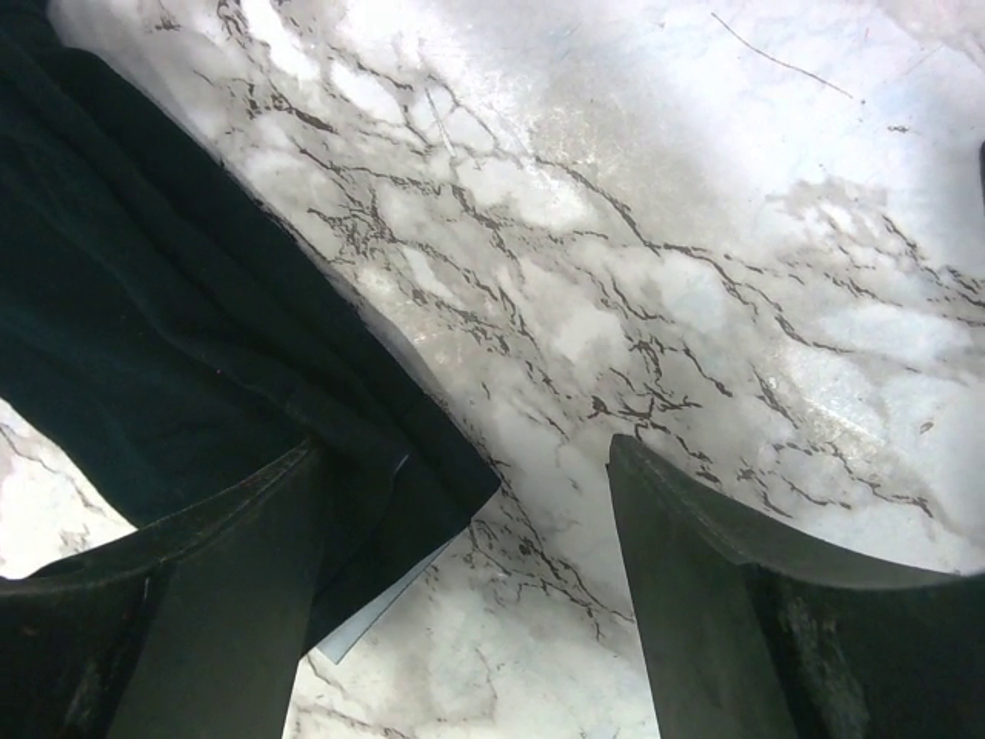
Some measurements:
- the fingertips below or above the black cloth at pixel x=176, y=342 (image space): Below
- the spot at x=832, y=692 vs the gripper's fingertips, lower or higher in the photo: Lower
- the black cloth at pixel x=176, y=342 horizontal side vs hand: Left
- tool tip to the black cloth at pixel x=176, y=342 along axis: 2.7 cm
